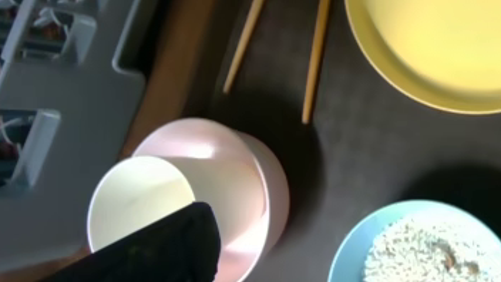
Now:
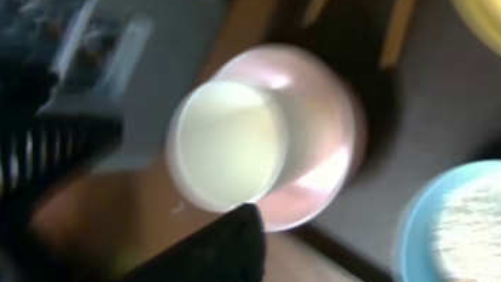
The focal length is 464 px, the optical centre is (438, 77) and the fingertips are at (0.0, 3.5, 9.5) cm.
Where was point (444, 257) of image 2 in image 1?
out of view
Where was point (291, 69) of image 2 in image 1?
[209, 138]
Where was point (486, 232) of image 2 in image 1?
[410, 272]
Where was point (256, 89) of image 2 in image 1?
[174, 160]
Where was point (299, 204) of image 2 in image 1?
[229, 270]
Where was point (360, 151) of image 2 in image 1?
[285, 210]
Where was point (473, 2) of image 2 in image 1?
[377, 53]
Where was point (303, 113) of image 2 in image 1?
[226, 178]
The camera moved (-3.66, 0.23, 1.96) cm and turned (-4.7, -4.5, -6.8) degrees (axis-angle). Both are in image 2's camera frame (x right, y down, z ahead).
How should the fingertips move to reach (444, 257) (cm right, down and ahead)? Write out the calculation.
In image 1: out of view, so can't triangulate
Estimated depth: about 29.2 cm
Right of the camera = (x - centre x) * depth / focal length = (444 - 438) * 29.2 / 464 = 0.4 cm
Down from the camera = (y - centre y) * depth / focal length = (257 - 77) * 29.2 / 464 = 11.3 cm
From the fingertips = (right, down, depth) - fingertips = (0.4, 11.3, 29.2) - (0.0, 3.5, 9.5) = (0.4, 7.8, 19.7) cm
If I closed now, would that point be between the fingertips? no
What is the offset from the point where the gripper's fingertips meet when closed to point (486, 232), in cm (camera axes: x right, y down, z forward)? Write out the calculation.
In image 1: (410, 272)
Lens distortion: small
With the camera's turn undone = (410, 272) rotated by (4.7, 4.5, 6.8) degrees = (427, 226)
Disparity in x = 427 - 486 = -59 px
Pixels from centre = 427 - 438 = -11 px
Depth = (focal length * move right - pixels from centre * move ahead) / disparity = (464 * (-3.66) - (-11) * 1.96) / (-59) = (-1698.24 - (-21.56)) / (-59) = -1676.68 / (-59) = 28.4 cm
Right of the camera = (x - centre x) * depth / focal length = (486 - 438) * 28.4 / 464 = 2.9 cm
Down from the camera = (y - centre y) * depth / focal length = (232 - 77) * 28.4 / 464 = 9.5 cm
From the fingertips = (right, down, depth) - fingertips = (2.9, 9.5, 28.4) - (0.0, 3.5, 9.5) = (2.9, 6.0, 18.9) cm
If I closed now, would that point be between the fingertips? no
